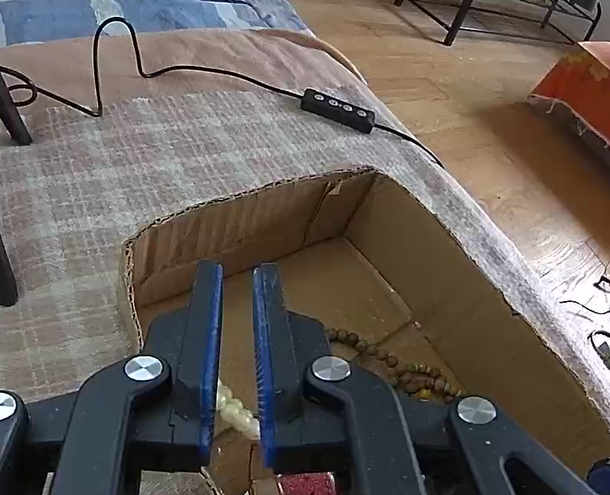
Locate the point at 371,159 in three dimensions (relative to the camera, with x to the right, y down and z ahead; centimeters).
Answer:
(5.7, -7.3, 39.5)

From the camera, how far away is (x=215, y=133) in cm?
35.4

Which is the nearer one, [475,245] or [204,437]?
[204,437]

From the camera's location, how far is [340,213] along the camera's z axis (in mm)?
295

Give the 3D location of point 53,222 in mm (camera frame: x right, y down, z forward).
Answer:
(-151, -11, 257)

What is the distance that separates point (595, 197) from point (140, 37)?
133.9 cm

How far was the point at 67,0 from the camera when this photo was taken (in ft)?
1.49

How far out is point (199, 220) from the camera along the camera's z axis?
22.2cm

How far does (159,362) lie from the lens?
8.3 centimetres

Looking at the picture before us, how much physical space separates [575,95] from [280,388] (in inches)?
63.94

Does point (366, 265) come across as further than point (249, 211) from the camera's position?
Yes

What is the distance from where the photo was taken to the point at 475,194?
3.373ft

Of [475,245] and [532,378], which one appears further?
[475,245]

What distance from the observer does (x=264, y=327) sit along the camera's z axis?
0.323 ft

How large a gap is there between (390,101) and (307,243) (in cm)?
97.1

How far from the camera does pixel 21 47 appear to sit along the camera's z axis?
344 mm

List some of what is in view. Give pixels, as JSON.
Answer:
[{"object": "cream bracelet", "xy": [237, 408]}]

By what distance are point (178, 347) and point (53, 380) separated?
15.5cm
